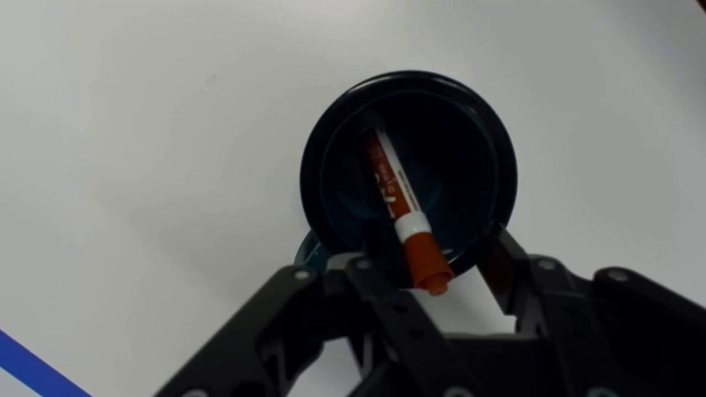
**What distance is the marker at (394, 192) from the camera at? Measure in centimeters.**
20.7 centimeters

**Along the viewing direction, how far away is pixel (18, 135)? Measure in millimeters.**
262 millimeters

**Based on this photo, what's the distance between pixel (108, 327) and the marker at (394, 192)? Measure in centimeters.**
23.5 centimeters

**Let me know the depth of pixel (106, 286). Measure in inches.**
11.2 inches

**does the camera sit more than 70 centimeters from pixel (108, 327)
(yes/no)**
no

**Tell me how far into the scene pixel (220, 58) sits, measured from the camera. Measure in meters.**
0.259 meters

